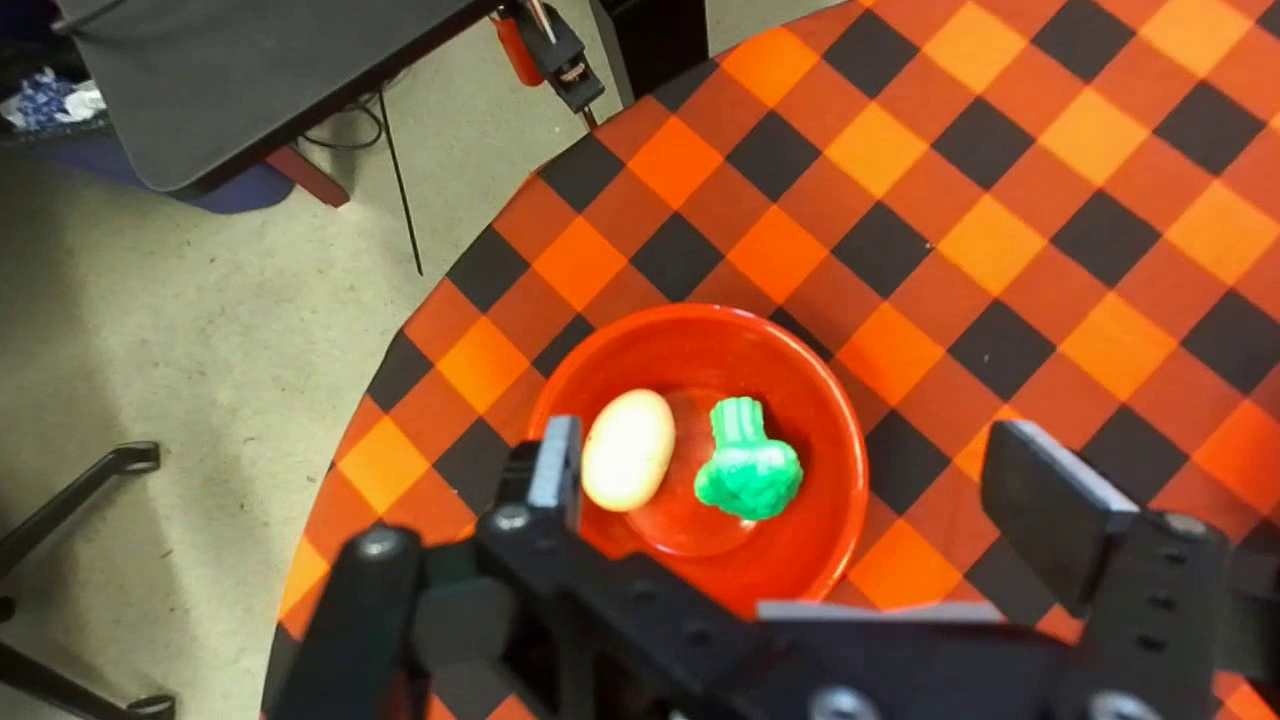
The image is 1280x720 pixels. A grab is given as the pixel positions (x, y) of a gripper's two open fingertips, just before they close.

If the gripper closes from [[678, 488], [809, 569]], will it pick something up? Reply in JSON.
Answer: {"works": false, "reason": "slips"}

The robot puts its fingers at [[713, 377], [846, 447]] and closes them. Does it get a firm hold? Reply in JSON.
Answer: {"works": false, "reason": "slips"}

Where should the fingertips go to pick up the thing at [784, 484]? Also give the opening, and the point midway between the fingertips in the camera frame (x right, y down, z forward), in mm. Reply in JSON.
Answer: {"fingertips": [[688, 419], [816, 498]], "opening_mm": 73, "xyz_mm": [54, 48, 362]}

